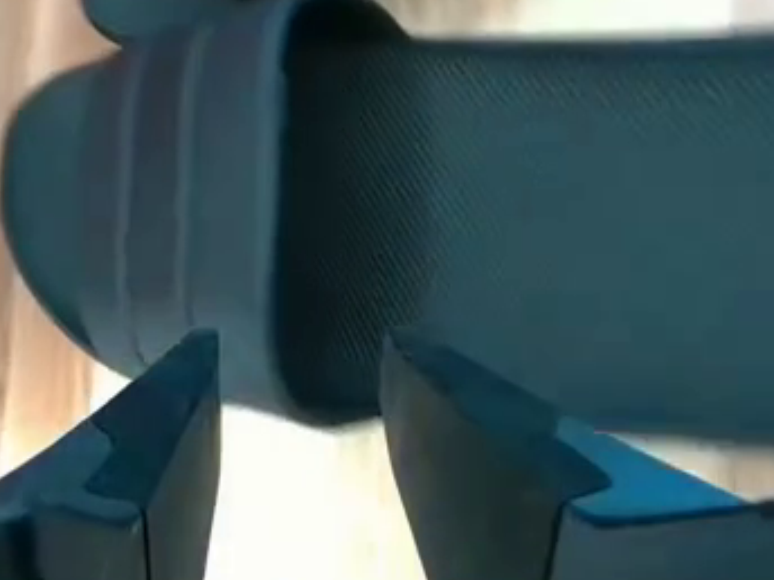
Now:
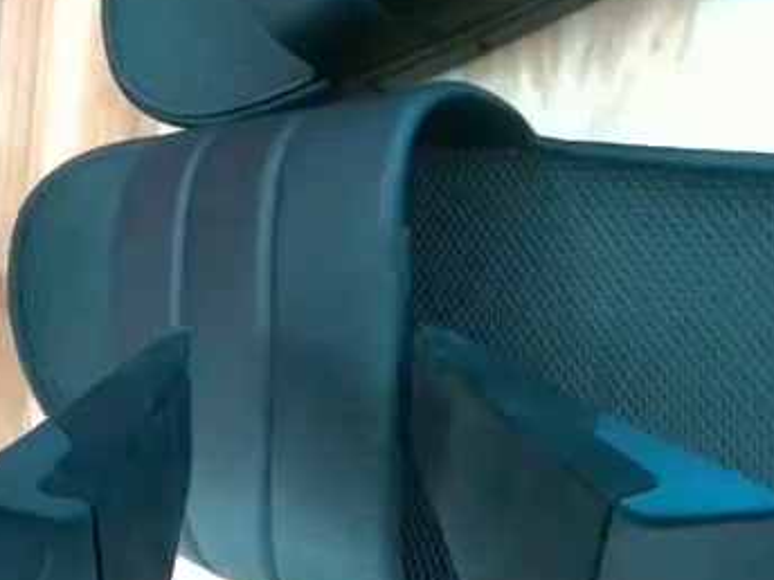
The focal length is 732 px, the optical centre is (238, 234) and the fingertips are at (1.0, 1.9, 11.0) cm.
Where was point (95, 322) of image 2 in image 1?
[68, 226]
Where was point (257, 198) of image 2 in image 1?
[180, 100]
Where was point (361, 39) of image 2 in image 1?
out of view
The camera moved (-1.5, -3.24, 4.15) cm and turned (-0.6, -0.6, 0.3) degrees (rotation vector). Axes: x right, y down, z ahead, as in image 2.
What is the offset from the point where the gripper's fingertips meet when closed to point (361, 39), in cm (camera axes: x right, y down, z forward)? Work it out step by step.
Match in image 1: out of view, so can't triangulate
Depth by eye: about 14.4 cm
Right of the camera = (x - centre x) * depth / focal length = (361 - 238) * 14.4 / 732 = 2.4 cm
Down from the camera = (y - centre y) * depth / focal length = (39 - 234) * 14.4 / 732 = -3.8 cm
From the fingertips = (right, down, depth) - fingertips = (2.4, -3.8, 14.4) - (1.0, 1.9, 11.0) = (1.4, -5.7, 3.4) cm
Is that point where the fingertips would close? no
